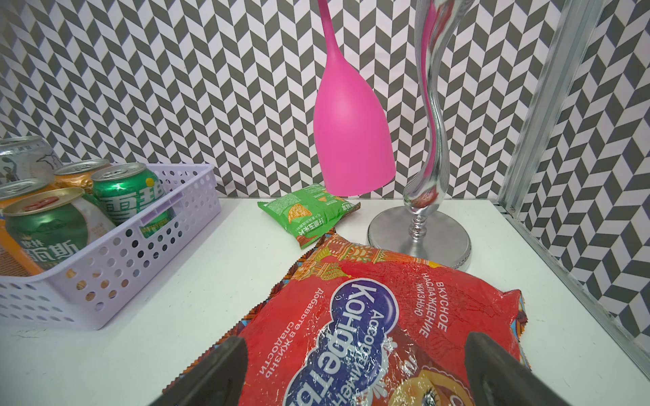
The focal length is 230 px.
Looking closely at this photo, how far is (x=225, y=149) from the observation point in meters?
0.44

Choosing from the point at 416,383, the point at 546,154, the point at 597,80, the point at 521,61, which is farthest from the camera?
the point at 546,154

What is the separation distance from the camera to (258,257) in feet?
1.08

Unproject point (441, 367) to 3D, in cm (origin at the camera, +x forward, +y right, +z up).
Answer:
(16.3, 7.0, -10.4)

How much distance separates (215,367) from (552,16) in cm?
52.7

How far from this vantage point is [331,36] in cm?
19.3

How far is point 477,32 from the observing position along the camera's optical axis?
33.5 centimetres

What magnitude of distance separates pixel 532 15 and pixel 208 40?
48.0 centimetres

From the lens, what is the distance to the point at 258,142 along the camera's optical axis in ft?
1.41

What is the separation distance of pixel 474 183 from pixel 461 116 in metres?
0.13

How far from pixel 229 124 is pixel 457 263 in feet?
1.42

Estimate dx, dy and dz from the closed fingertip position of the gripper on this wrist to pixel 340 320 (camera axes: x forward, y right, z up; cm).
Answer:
(9.7, -0.3, -3.5)

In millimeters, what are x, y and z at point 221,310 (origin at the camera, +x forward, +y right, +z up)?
(261, -140, -105)

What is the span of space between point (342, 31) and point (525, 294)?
1.359ft

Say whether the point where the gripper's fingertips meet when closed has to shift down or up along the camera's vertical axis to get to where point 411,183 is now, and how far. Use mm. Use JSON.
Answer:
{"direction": "up", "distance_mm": 86}

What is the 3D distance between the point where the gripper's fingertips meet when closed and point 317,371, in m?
0.09

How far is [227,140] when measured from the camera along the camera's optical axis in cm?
43.2

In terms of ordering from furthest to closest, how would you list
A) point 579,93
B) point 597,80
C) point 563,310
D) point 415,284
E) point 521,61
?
point 521,61, point 579,93, point 597,80, point 563,310, point 415,284

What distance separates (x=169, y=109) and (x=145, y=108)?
4.3 cm

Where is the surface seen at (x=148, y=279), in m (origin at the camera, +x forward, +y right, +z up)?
(0.293, -0.253, -0.081)

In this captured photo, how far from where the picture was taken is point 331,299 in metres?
0.21

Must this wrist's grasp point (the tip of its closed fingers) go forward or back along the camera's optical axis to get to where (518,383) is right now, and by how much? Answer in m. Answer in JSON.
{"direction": "back", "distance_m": 0.032}

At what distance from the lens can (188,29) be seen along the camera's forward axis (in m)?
0.35

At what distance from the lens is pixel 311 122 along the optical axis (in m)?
0.41

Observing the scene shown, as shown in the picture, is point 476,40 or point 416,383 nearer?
point 416,383

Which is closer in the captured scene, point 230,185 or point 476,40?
point 476,40

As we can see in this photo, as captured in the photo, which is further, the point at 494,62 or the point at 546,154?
the point at 546,154
